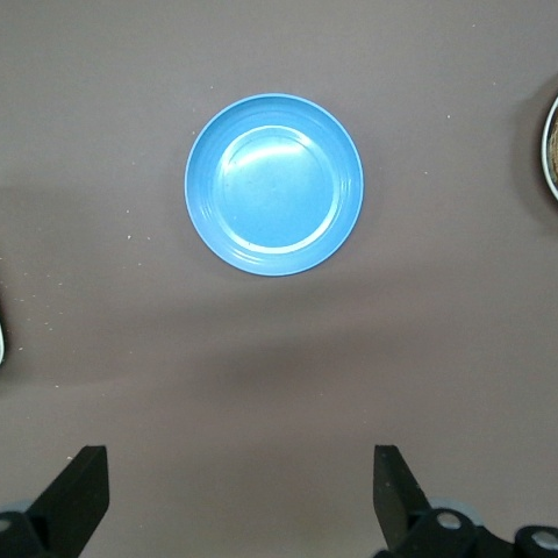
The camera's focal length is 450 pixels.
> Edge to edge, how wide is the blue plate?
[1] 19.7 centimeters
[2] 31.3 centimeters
1
